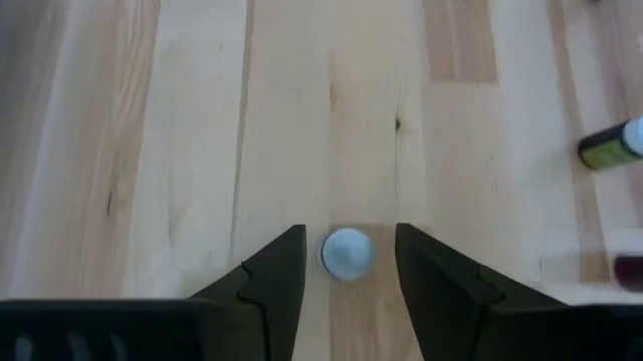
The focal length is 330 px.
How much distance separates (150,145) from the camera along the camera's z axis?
0.150 meters

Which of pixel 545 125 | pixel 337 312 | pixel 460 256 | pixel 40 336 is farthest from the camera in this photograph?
pixel 545 125

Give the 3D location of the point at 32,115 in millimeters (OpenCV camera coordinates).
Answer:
(-134, -31, 148)

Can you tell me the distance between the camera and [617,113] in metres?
0.174

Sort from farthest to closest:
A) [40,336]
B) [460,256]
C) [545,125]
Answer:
[545,125], [460,256], [40,336]

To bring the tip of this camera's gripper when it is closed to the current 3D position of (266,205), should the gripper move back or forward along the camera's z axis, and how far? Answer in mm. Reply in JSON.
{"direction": "forward", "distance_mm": 38}

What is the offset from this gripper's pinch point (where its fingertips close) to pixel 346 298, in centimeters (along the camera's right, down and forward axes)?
(0.0, 3.1, 3.2)

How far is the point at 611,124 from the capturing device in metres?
0.172

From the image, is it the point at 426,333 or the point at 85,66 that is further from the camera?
the point at 85,66

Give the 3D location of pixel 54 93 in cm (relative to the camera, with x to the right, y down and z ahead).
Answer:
(-12.7, -4.2, 15.1)

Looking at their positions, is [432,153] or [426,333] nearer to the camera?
[426,333]

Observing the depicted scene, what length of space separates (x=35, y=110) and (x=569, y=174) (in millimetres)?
260

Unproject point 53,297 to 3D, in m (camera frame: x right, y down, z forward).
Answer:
(-0.111, 0.047, 0.132)

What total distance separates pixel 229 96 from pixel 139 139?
1.82 inches

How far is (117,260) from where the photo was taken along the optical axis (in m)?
0.137

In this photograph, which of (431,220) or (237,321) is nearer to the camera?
(237,321)

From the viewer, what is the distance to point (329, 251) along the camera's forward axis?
0.116 m

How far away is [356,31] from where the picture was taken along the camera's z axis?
0.172 m

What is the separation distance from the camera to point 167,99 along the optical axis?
0.155m

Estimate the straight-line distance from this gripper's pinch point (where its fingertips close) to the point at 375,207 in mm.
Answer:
45

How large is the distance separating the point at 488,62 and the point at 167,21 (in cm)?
17.0

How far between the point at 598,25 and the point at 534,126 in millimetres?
80

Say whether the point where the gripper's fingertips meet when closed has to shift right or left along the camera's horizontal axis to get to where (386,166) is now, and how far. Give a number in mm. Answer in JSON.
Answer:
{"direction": "right", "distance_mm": 20}

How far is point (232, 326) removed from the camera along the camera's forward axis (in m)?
0.045

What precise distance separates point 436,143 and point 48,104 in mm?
185

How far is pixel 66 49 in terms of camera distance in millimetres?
157

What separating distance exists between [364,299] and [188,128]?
11.2 centimetres
